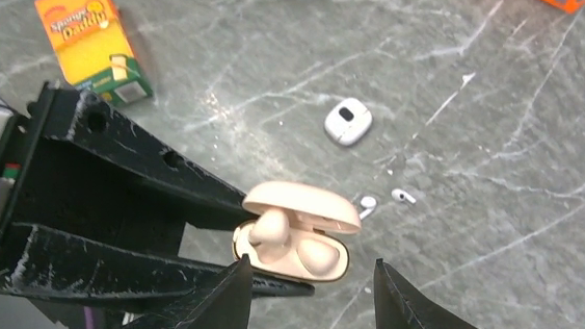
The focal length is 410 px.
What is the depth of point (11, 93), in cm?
45.7
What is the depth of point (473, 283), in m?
0.49
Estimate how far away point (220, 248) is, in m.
0.46
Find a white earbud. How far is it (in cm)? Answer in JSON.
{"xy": [398, 195], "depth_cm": 48.4}
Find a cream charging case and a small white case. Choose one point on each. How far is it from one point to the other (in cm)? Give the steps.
Cream charging case: pixel (311, 255), depth ~ 18.0 cm
Small white case: pixel (348, 122), depth ~ 47.0 cm
Gap across the image ~ 13.1 cm
Depth gap = 47.0 - 18.0 = 29.0 cm
Total distance = sqrt(gap across the image**2 + depth gap**2) = sqrt(13.1**2 + 29.0**2) = 31.8 cm
